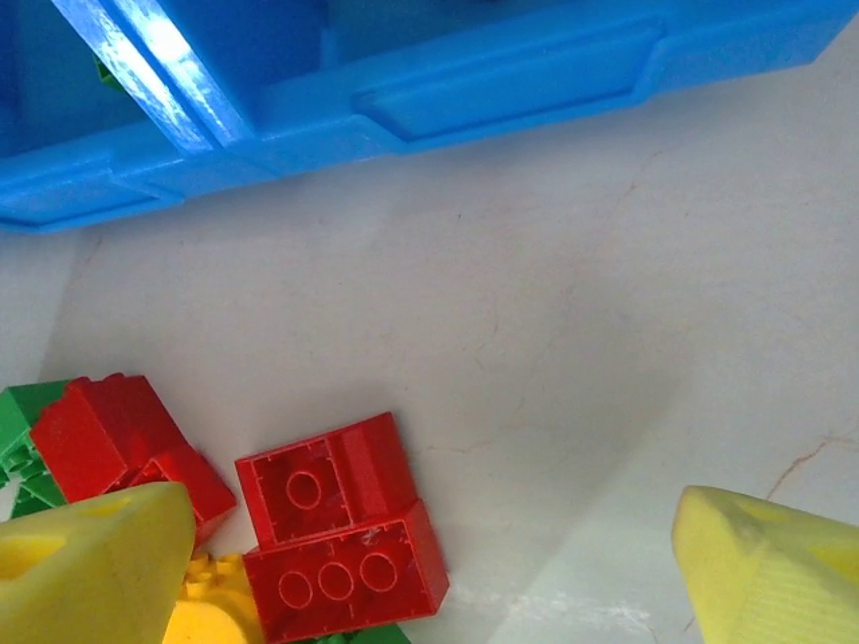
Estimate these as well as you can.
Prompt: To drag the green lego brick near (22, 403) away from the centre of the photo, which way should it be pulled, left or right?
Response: Left

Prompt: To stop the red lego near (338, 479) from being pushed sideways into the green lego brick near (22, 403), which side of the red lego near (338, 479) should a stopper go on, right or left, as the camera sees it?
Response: Left

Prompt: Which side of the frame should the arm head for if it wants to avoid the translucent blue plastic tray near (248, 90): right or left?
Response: Right

